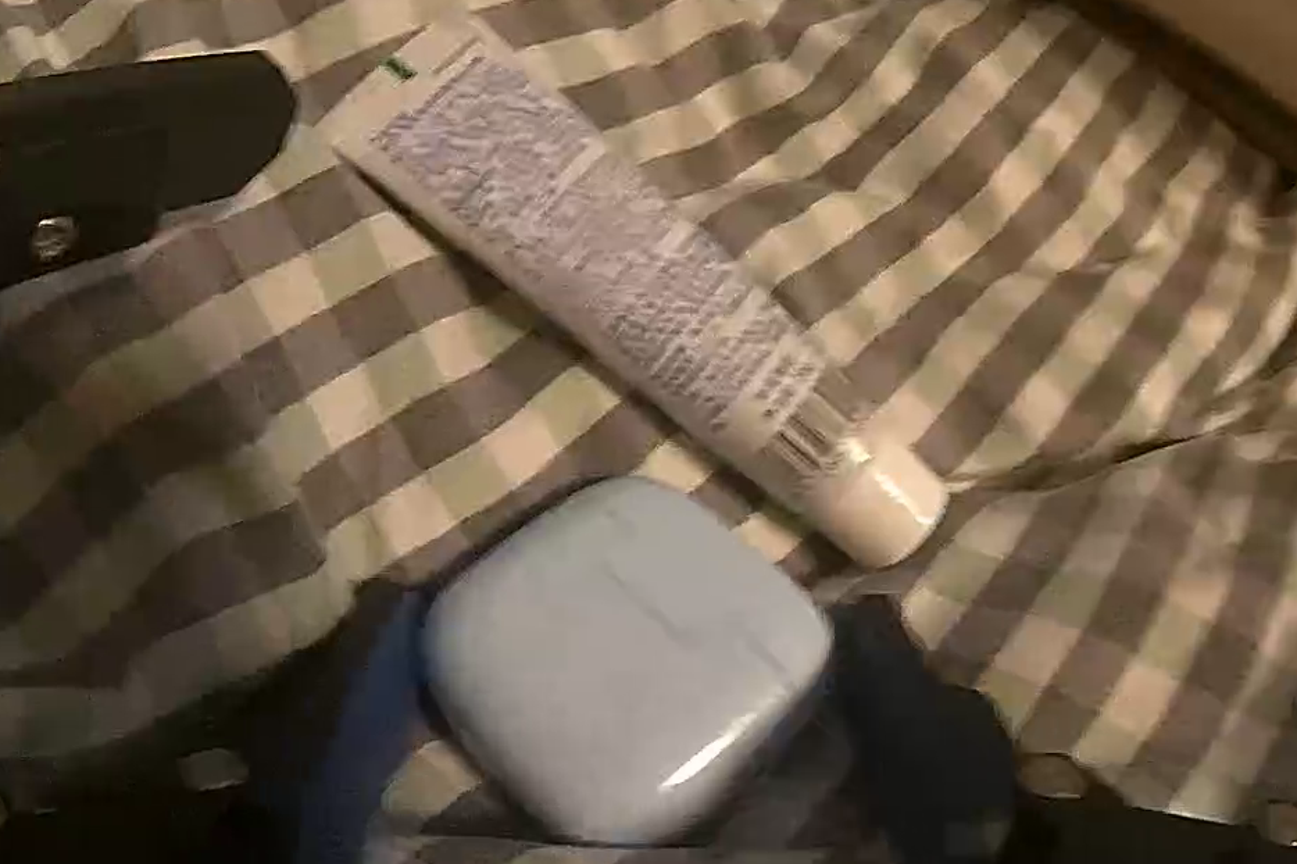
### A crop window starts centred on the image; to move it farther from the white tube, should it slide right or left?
Right

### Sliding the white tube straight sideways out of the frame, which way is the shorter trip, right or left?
Left

